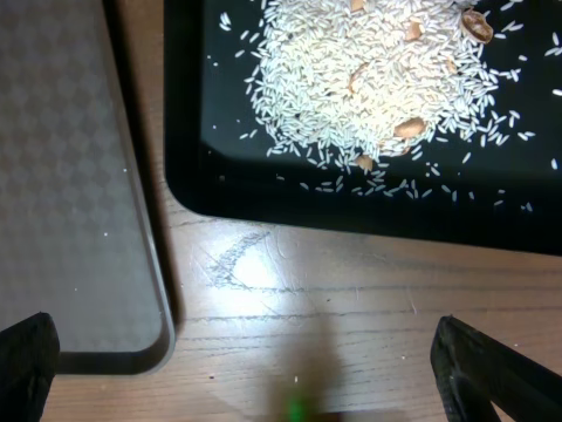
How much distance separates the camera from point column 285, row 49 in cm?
Roughly 21.7 centimetres from the viewpoint.
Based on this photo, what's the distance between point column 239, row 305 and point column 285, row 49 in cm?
~17.9 centimetres
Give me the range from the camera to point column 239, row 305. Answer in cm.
Somewhere near 28.4 centimetres.
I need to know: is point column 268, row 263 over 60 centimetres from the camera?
no
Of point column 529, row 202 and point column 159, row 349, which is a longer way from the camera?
I think point column 159, row 349.
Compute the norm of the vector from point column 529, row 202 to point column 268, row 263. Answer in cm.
16.5 centimetres or so.
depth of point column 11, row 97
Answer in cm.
Maybe 23.3 centimetres.
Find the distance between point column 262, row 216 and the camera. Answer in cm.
The depth is 23.6 centimetres.
